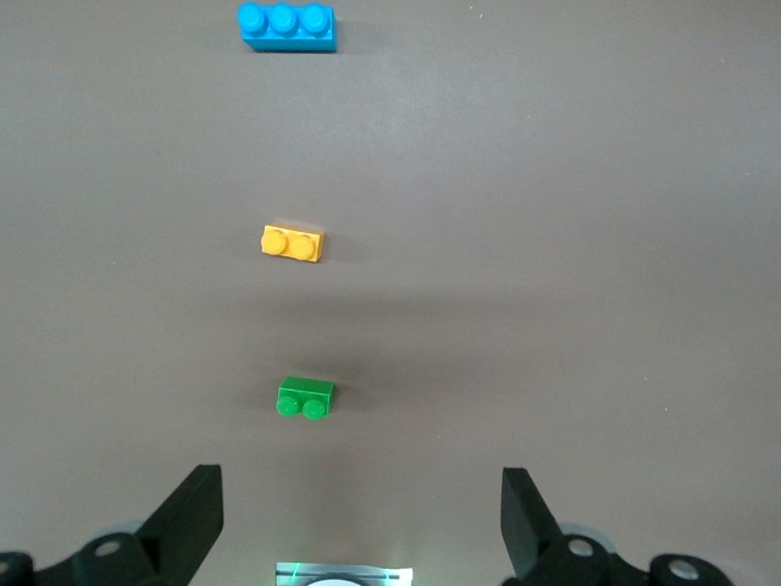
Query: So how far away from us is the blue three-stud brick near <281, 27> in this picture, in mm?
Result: approximately 471 millimeters
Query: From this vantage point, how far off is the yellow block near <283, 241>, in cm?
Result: approximately 52.9 centimeters
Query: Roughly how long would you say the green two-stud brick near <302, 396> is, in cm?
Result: approximately 6.3 centimeters
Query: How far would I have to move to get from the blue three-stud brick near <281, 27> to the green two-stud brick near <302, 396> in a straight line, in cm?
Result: approximately 40.4 centimeters
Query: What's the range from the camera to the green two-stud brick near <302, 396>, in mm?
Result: approximately 574 millimeters
